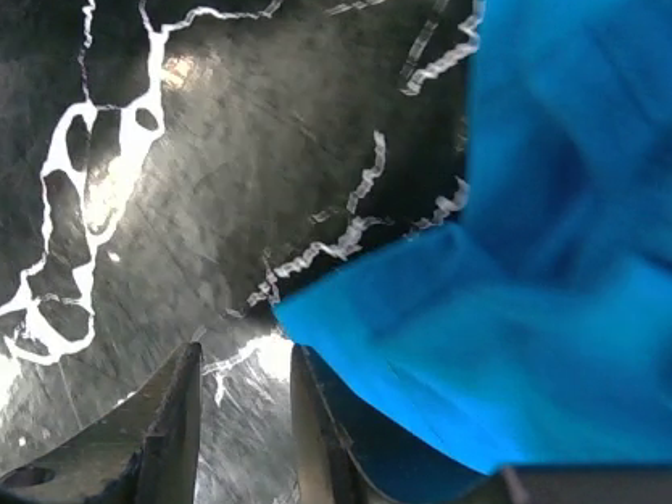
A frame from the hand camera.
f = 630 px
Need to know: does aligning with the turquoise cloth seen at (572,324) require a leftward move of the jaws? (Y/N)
N

